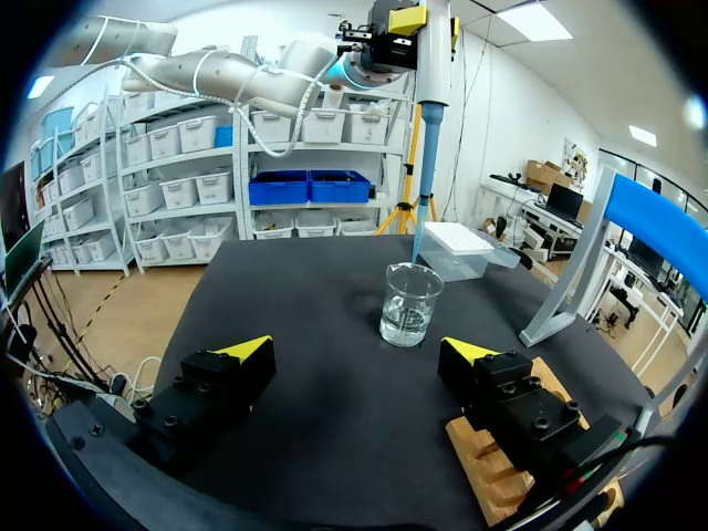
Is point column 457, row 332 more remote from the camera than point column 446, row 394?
yes
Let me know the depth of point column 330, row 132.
1342 mm
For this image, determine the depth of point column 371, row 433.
165 mm
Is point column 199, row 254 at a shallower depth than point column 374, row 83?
no
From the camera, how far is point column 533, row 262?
1844 mm
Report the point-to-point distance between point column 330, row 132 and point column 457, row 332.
1433 mm
